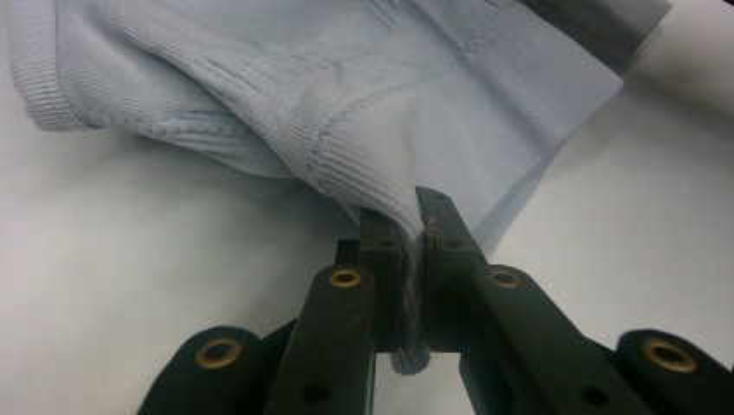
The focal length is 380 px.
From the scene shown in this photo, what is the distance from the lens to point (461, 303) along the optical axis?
0.079m

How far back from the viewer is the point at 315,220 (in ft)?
0.475

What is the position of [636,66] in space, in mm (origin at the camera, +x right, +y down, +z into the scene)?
(157, -81, 215)

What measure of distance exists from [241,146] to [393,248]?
0.208ft

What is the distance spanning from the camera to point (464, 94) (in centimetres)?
16.9

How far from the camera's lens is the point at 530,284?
7.1 cm

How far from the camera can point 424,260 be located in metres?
0.089

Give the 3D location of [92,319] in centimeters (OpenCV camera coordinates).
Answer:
(-8.9, 3.7, 12.1)

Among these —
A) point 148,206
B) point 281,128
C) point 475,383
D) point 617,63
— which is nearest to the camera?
point 475,383

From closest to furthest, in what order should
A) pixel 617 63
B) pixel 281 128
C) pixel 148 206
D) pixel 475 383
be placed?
pixel 475 383
pixel 281 128
pixel 148 206
pixel 617 63

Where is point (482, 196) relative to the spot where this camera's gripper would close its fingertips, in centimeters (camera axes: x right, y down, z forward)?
(3.6, -1.1, 3.7)

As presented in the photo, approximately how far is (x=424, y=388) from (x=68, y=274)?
0.413 ft

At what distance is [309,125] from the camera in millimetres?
97

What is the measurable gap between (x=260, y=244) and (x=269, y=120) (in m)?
0.056

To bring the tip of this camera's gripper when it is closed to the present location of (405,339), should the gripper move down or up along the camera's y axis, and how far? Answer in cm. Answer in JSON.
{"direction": "down", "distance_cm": 2.5}

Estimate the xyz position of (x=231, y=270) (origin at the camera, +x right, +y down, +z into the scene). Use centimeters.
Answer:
(-4.8, 2.3, 13.3)

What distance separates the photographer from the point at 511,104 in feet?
0.545

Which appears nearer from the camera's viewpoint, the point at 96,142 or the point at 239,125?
the point at 239,125

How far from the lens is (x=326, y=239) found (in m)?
0.144

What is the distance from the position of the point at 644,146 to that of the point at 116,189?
240 millimetres

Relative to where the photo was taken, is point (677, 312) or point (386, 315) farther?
point (677, 312)

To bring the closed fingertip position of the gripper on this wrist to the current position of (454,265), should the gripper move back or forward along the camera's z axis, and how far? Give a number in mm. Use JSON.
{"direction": "back", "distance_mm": 33}

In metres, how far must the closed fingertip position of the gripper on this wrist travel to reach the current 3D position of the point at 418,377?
0.052

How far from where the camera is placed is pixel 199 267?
13.2 centimetres

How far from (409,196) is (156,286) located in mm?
94

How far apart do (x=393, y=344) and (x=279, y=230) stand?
76mm

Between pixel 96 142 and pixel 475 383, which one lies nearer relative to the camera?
pixel 475 383
